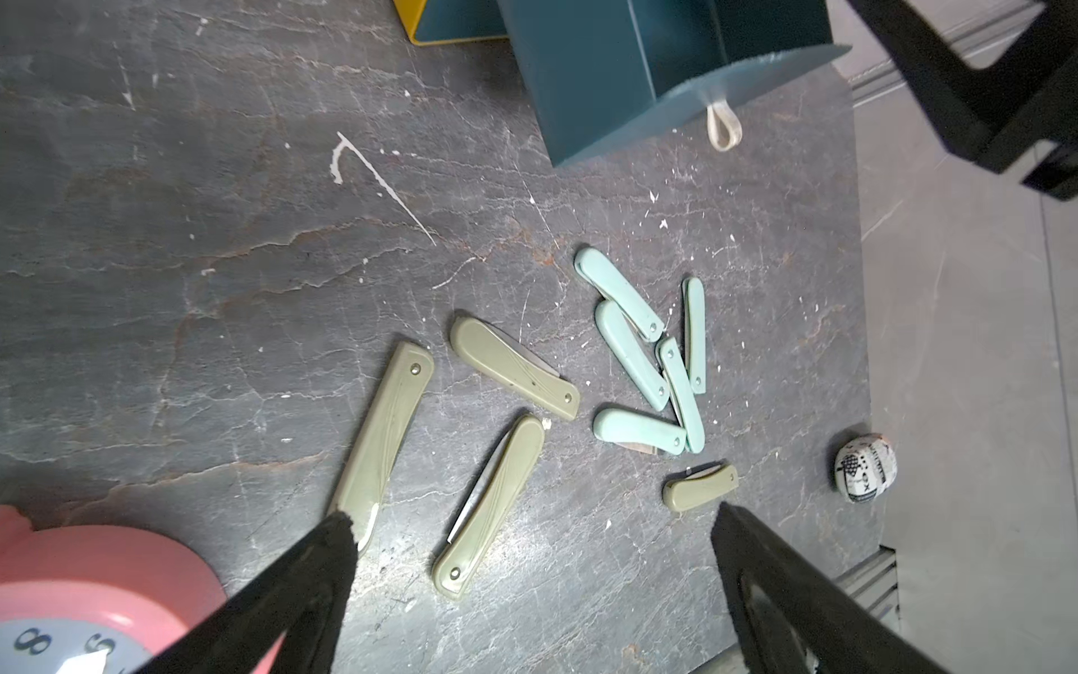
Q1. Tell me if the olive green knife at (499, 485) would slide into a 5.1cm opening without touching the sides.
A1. Yes

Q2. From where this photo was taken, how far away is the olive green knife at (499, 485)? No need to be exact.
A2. 22cm

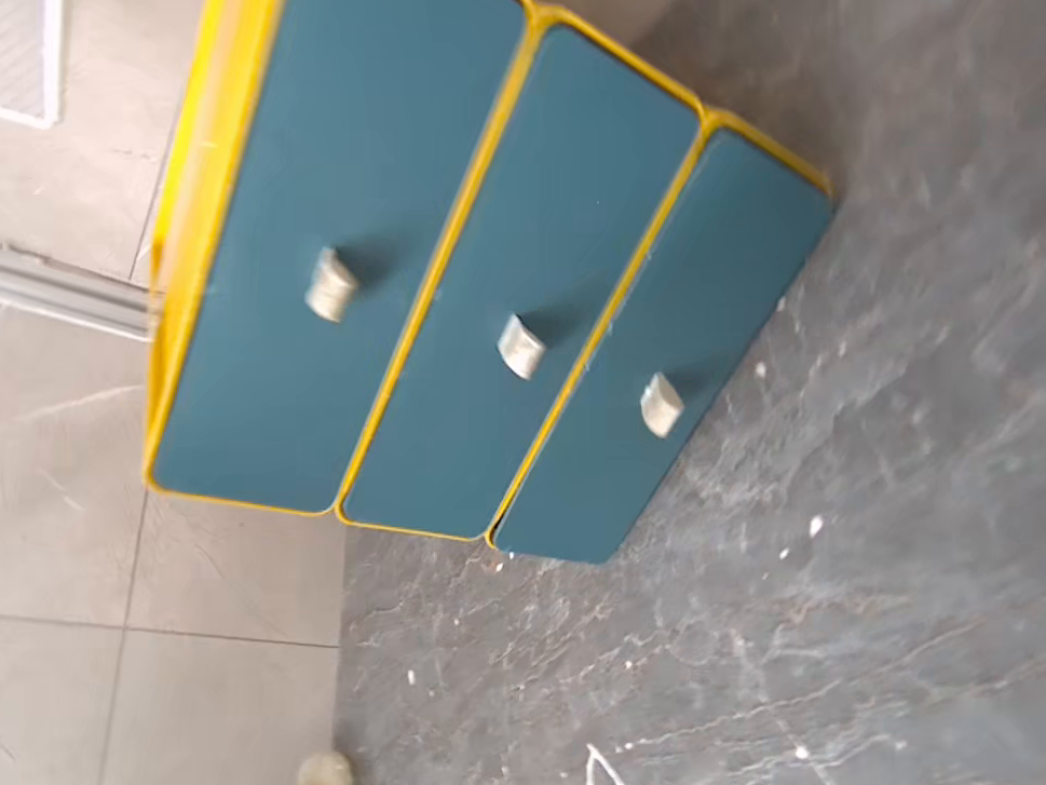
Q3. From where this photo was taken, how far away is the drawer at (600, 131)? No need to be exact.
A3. 24cm

